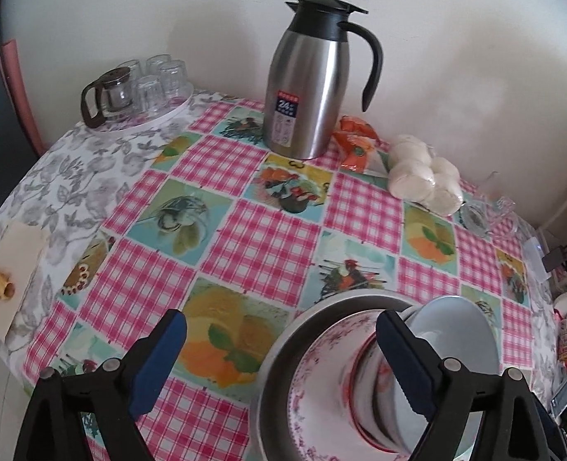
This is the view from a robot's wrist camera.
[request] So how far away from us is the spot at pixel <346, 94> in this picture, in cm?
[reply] 49.4
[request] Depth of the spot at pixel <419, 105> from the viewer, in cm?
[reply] 45.1
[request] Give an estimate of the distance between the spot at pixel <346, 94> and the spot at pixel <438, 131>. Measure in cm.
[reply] 23.2
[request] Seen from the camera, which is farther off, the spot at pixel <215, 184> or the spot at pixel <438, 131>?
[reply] spot at pixel <438, 131>
